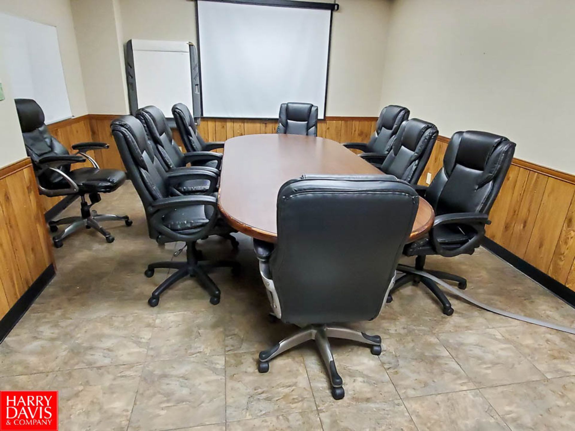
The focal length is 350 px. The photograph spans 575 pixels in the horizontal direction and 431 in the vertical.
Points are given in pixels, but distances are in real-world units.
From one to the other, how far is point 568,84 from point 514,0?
2.90 feet

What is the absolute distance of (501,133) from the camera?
110 inches

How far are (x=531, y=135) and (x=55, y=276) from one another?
11.4 feet

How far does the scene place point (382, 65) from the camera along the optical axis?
189 inches

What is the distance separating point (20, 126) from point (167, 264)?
1211 mm

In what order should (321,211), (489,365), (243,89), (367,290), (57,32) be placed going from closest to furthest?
(321,211) → (367,290) → (489,365) → (57,32) → (243,89)

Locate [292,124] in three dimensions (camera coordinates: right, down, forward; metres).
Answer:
(0.06, -1.08, 4.11)

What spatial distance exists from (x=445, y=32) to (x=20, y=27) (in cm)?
387

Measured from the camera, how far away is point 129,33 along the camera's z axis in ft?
13.7

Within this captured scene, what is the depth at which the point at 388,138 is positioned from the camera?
3424mm

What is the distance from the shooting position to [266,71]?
462cm

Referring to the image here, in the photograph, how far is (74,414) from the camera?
4.58 ft

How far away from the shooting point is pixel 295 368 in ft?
5.41

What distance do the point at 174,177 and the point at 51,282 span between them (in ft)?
3.41

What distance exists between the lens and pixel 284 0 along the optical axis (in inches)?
171

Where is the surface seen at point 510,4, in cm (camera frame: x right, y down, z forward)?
(171, -162, 267)

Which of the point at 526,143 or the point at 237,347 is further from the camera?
the point at 526,143

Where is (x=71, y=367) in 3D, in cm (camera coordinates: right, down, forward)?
(-100, 70, 161)

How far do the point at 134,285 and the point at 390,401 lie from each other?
1.66 m

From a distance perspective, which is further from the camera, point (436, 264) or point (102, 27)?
point (102, 27)

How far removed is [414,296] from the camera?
225 cm

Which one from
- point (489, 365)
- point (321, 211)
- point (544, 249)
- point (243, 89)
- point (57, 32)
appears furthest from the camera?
point (243, 89)

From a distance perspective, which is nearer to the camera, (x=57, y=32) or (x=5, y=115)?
(x=5, y=115)
